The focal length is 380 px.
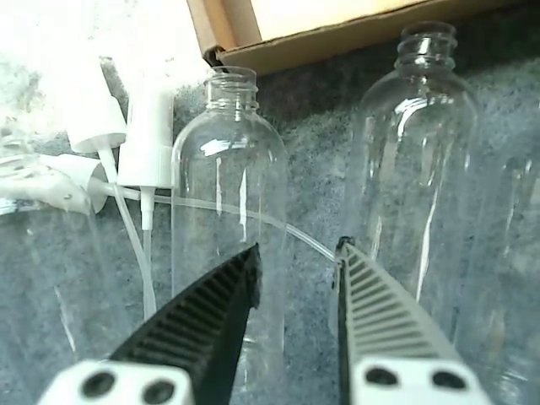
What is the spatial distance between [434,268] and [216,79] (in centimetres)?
11.7

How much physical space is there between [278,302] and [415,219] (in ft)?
0.220

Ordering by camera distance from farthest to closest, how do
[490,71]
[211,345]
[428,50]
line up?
[490,71]
[428,50]
[211,345]

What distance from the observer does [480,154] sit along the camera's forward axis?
152 millimetres

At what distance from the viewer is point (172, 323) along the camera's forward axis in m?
0.096

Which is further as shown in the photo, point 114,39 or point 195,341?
point 114,39

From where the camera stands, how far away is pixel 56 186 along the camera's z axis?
0.494ft

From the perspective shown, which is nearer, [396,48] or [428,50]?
[428,50]

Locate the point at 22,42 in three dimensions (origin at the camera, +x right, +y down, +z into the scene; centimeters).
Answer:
(-11.1, -7.2, 17.1)

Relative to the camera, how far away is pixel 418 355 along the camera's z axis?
0.259ft

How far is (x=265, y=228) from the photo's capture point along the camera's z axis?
6.41 inches

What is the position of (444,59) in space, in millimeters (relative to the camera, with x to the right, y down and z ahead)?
(59, -48, 129)

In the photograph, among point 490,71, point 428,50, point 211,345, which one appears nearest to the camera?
point 211,345

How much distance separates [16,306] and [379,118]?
0.602ft

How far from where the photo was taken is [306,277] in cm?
16.2

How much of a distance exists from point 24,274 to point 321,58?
16.4 centimetres

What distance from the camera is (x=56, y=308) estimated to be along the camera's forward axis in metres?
0.175

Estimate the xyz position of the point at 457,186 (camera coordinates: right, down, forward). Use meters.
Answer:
(0.075, -0.006, 0.153)

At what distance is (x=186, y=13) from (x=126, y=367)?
0.461ft

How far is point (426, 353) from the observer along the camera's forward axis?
79mm

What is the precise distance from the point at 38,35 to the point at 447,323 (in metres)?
0.216

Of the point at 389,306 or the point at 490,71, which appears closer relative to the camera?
the point at 389,306

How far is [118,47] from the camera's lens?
166 millimetres
